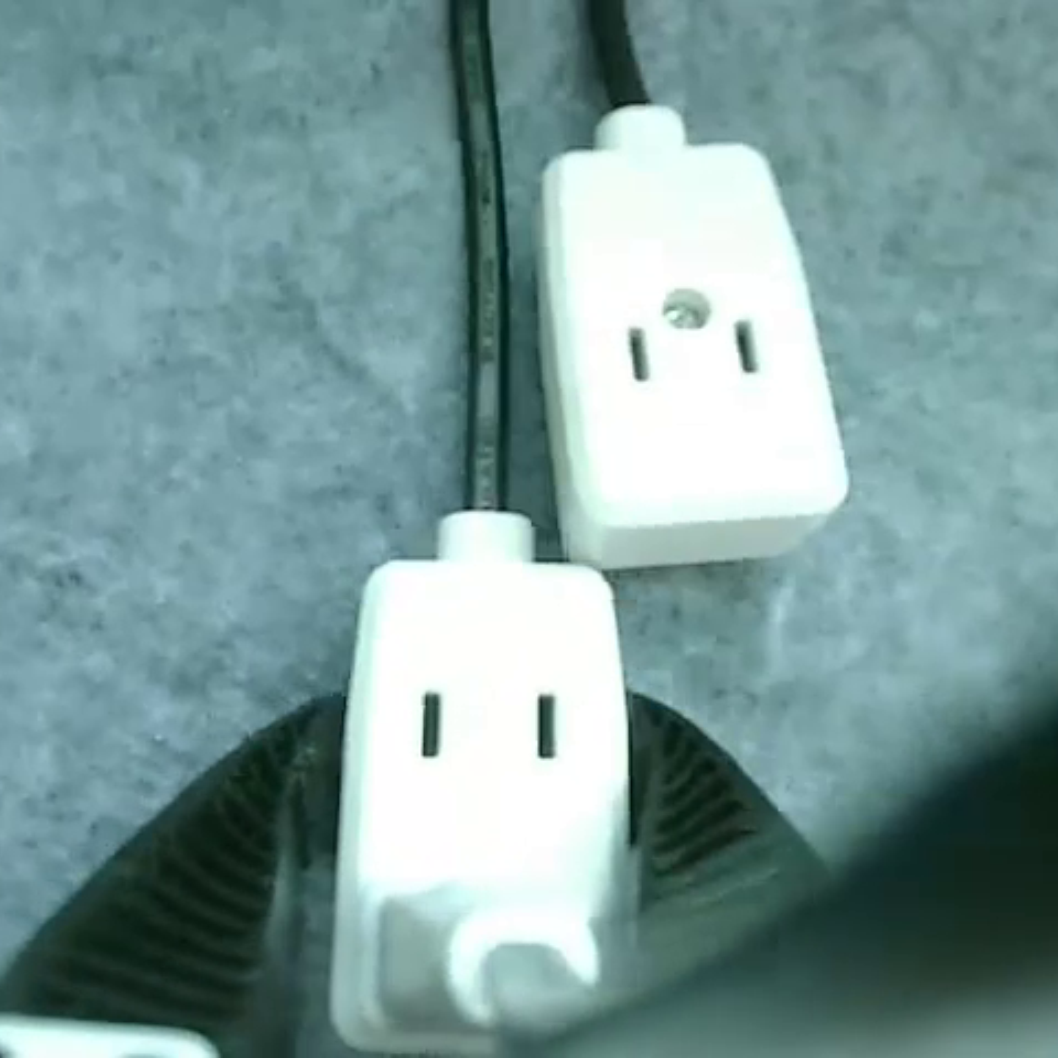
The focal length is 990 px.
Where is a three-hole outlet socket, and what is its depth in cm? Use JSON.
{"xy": [691, 389], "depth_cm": 10.0}
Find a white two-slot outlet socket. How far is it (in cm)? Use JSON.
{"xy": [479, 660], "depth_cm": 9.8}
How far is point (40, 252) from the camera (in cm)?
13.3
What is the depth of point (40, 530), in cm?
12.8
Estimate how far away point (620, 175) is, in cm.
10.8
